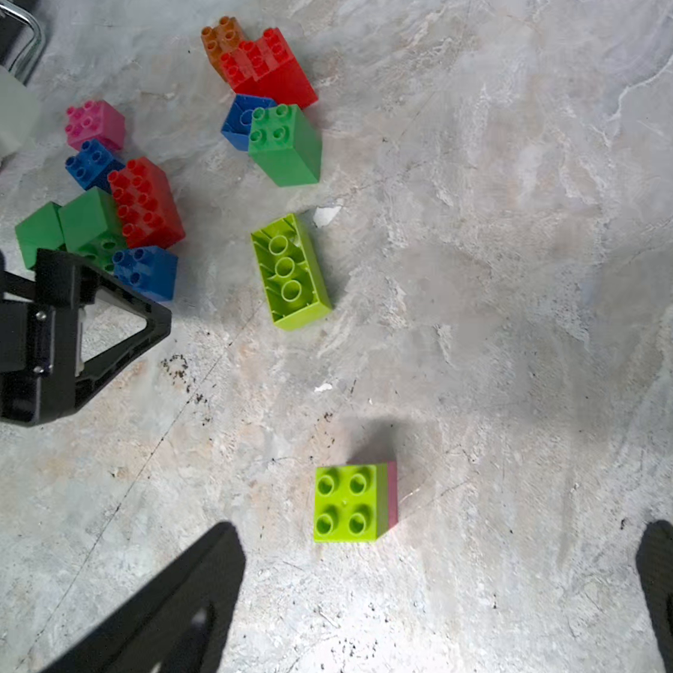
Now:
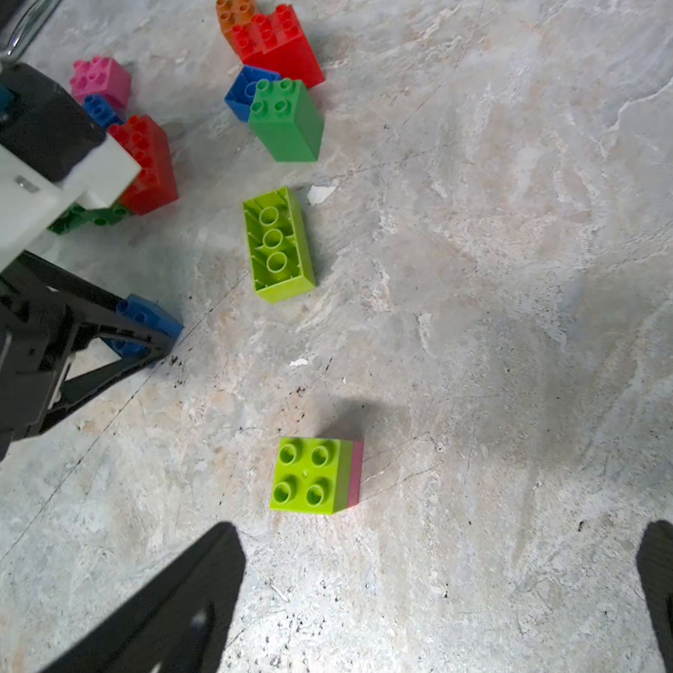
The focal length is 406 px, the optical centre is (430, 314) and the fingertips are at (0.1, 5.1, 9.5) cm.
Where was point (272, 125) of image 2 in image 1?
[272, 152]
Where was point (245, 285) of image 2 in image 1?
[261, 315]
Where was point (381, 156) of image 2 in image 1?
[382, 171]
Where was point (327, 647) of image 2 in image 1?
[382, 669]
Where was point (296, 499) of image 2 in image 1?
[338, 529]
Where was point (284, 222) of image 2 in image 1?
[294, 249]
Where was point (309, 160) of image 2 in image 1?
[311, 182]
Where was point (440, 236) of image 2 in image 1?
[451, 246]
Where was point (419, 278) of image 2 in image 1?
[434, 290]
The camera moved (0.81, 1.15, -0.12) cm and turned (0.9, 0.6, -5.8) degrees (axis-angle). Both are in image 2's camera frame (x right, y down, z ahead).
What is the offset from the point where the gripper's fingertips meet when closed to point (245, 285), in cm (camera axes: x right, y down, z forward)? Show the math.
In image 1: (261, 315)
Lens distortion: small, but non-square pixels can throw off triangulation
Depth ≈ 27.2 cm
Right of the camera ≈ -12.5 cm
Down from the camera ≈ -1.8 cm
From the fingertips = (right, down, depth) − fingertips = (-12.5, -1.8, 27.2) − (0.1, 5.1, 9.5) = (-12.6, -6.9, 17.7) cm
If I closed now, would that point be between the fingertips? no
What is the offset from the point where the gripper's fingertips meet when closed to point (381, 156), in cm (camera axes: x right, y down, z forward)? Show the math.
In image 1: (382, 171)
Lens distortion: small, but non-square pixels can throw off triangulation
Depth ≈ 29.1 cm
Right of the camera ≈ -3.6 cm
Down from the camera ≈ -10.6 cm
From the fingertips = (right, down, depth) − fingertips = (-3.6, -10.6, 29.1) − (0.1, 5.1, 9.5) = (-3.7, -15.7, 19.6) cm
If I closed now, would that point be between the fingertips? no
